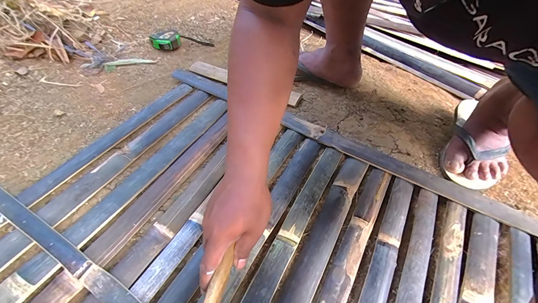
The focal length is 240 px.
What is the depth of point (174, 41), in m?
0.768
